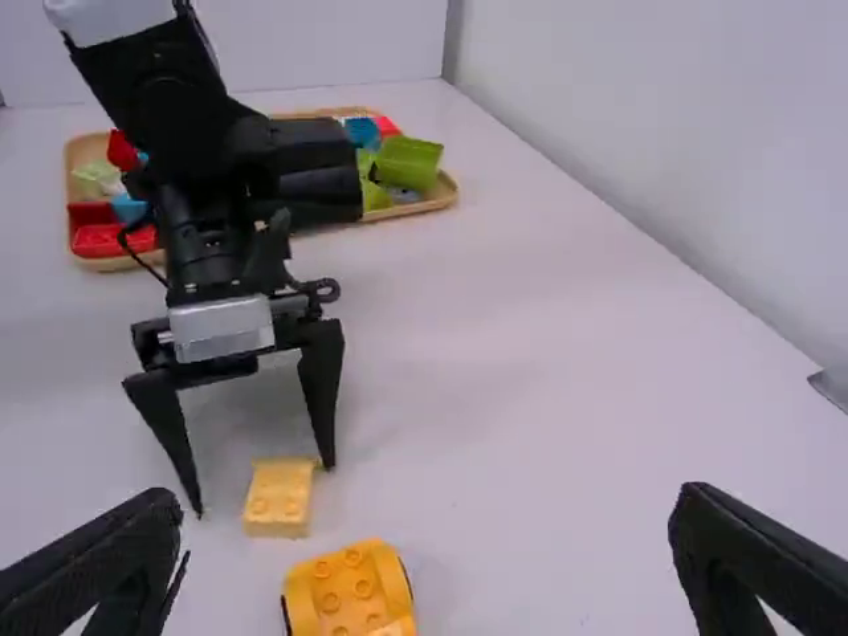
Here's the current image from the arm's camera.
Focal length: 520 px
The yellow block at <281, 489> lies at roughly 29.0 centimetres from the camera.
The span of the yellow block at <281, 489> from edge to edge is 3.3 centimetres.
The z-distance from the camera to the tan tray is 58.3 centimetres.
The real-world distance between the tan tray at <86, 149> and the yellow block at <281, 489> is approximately 51.3 centimetres.
